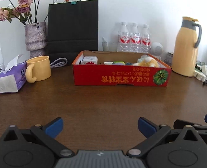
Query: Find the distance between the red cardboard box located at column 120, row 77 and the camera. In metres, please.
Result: 0.36 m
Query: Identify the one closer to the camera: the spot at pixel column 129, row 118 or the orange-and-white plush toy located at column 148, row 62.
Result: the spot at pixel column 129, row 118
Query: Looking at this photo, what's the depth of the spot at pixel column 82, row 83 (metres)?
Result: 0.37 m
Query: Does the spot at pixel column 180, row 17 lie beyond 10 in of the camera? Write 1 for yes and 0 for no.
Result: 1
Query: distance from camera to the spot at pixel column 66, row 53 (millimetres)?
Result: 551 mm
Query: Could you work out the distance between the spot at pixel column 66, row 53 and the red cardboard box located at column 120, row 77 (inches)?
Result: 13 in
